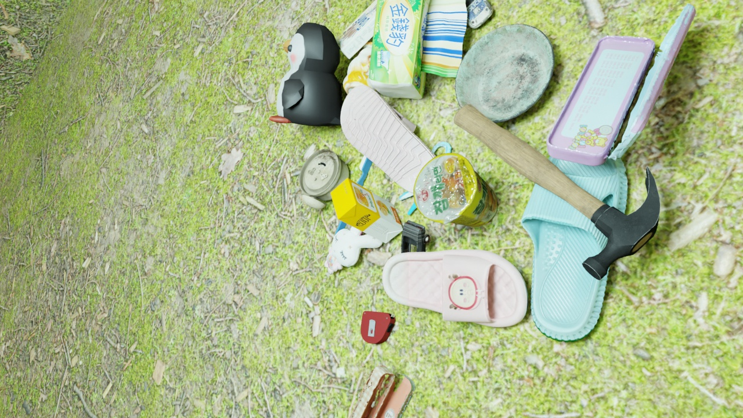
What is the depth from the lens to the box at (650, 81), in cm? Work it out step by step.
Edges: (690, 4), (612, 159)
Actual size across the line of sight ≈ 21.1 cm
Size in pixels = √((690 − 612)² + (159 − 4)²) = 174 px
Focal length ≈ 530 px
Distance = focal length × actual size ÷ size in pixels = 530 × 21.1 ÷ 174 = 64.3 cm
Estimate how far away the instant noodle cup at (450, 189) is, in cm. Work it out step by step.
Edges: (413, 194), (496, 195)
Actual size across the line of sight ≈ 12.0 cm
Size in pixels = √((496 − 413)² + (195 − 194)²) = 83 px
Distance = focal length × actual size ÷ size in pixels = 530 × 12.0 ÷ 83 = 76.6 cm
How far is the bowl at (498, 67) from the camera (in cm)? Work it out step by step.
Edges: (457, 72), (552, 72)
Actual size across the line of sight ≈ 14.5 cm
Size in pixels = 552 − 457 = 95 px
Distance = focal length × actual size ÷ size in pixels = 530 × 14.5 ÷ 95 = 80.9 cm
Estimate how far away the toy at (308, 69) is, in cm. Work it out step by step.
Edges: (308, 22), (308, 125)
Actual size across the line of sight ≈ 19.2 cm
Size in pixels = 125 − 22 = 103 px
Distance = focal length × actual size ÷ size in pixels = 530 × 19.2 ÷ 103 = 98.8 cm
